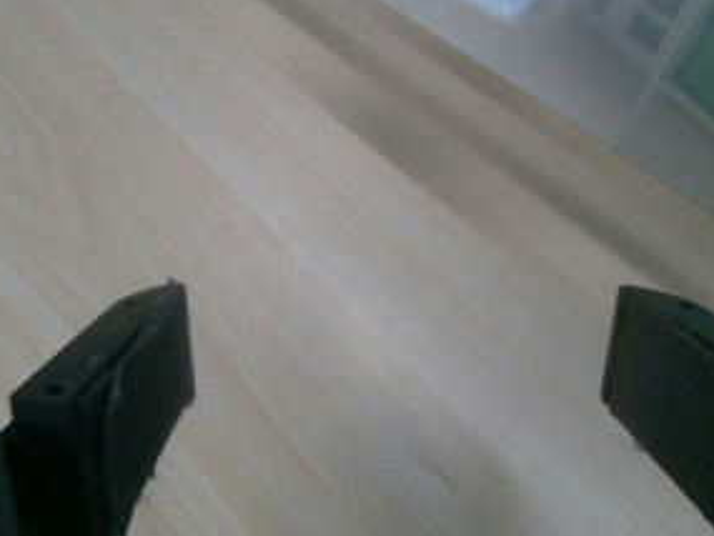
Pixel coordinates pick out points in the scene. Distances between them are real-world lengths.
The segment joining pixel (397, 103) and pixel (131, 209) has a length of 4 inches.
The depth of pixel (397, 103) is 8 inches.
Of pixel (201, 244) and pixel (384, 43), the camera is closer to pixel (201, 244).
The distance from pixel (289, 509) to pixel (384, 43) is 7 inches.
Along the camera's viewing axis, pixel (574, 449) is 5 inches out.
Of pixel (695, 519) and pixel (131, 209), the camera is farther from pixel (131, 209).
